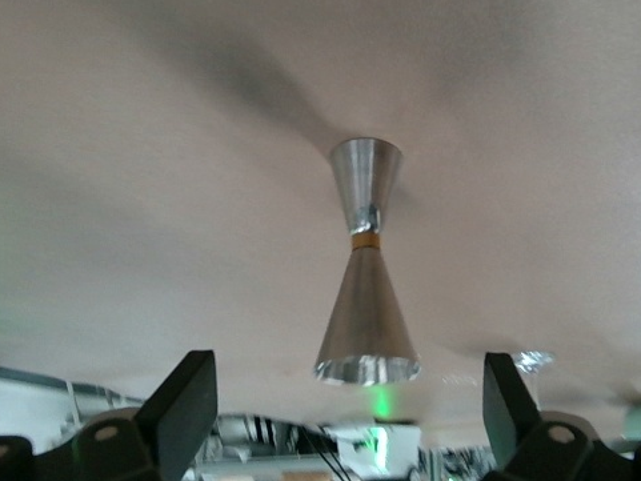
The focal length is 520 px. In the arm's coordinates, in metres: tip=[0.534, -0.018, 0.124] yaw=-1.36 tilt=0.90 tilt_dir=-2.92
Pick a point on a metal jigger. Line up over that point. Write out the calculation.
Metal jigger: pixel (365, 268)
Where the gripper would land: (350, 90)
Error right in the picture ≈ 0.004 m
Error up in the picture ≈ -0.052 m
Picture right, in the arm's axes = (cos(yaw), sin(yaw)) = (cos(-1.36), sin(-1.36)) = (0.209, -0.978)
Picture up, in the arm's axes = (-sin(yaw), cos(yaw)) = (0.978, 0.209)
Move = error right * picture right + error up * picture up = 0.004 * (0.209, -0.978) + (-0.052) * (0.978, 0.209) = (-0.050, -0.015) m
Target = tip + move = (0.534, -0.018) + (-0.050, -0.015) = (0.484, -0.033) m
Length of the move = sqrt((-0.050)^2 + (-0.015)^2) = 0.052 m
Lined up before moving (within 0.02 m)? 0.052 >= 0.02, so no
